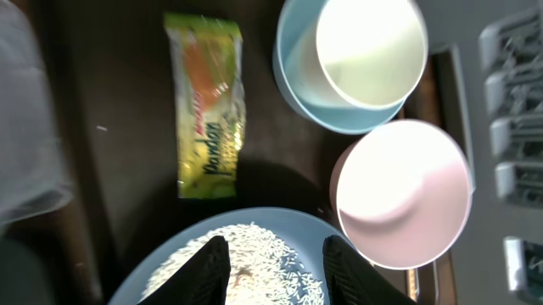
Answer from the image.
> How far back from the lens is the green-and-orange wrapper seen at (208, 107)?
~205 millimeters.
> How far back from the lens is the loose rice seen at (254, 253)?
~229 millimeters.
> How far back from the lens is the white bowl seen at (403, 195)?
~270 millimeters.
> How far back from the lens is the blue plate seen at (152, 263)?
~192 millimeters.
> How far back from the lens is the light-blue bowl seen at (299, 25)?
~198 millimeters.
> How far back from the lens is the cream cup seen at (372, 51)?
~189 millimeters.
